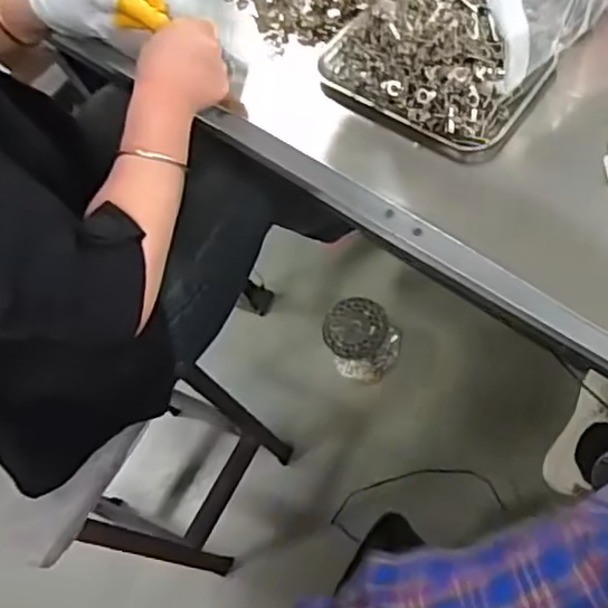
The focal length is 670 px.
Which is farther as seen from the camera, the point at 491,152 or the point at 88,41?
the point at 88,41

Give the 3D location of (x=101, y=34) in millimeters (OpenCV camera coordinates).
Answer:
(-181, -256, 714)

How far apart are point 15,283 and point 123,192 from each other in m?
0.113

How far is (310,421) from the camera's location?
133.8 cm

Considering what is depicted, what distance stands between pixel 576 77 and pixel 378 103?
0.209m

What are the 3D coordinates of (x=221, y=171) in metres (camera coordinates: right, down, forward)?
(-0.084, -0.151, 0.824)

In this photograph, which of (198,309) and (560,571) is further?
(198,309)

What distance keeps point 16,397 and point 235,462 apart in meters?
0.565

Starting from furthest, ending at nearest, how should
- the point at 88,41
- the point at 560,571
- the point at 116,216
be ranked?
1. the point at 88,41
2. the point at 116,216
3. the point at 560,571

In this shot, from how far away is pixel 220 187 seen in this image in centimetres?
82.7

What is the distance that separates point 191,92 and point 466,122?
23.9 centimetres

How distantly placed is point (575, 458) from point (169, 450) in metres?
0.842

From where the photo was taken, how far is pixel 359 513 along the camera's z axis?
3.859 ft

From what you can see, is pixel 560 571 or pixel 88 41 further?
pixel 88 41

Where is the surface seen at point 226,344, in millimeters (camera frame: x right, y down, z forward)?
(-138, 84, 1409)

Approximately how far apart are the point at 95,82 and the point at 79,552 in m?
0.807

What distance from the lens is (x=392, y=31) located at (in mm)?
648

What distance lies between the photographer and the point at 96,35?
0.723 meters

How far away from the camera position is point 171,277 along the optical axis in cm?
75.0

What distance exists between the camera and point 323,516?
131.3cm

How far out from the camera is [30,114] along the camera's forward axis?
57.0cm

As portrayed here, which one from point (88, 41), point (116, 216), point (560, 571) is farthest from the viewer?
point (88, 41)

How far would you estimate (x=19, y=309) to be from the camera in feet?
1.691
